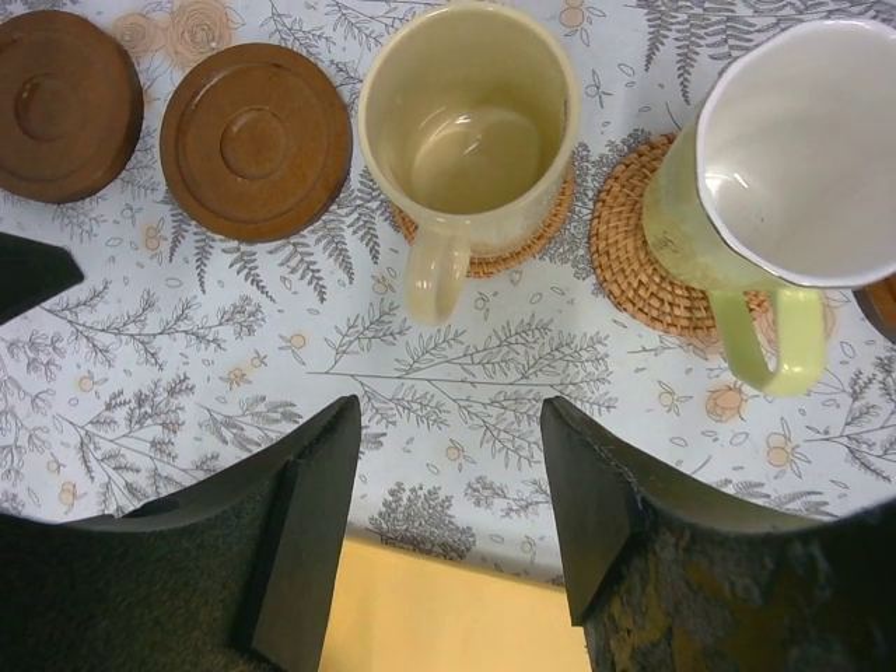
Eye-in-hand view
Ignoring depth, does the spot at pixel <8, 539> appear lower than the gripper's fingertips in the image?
Yes.
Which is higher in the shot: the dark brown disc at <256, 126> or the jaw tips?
The dark brown disc at <256, 126>.
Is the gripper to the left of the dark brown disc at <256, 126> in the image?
No.
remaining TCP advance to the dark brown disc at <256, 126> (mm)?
206
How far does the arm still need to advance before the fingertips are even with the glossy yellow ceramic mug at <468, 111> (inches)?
7.2
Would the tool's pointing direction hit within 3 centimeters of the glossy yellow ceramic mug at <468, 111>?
Yes.
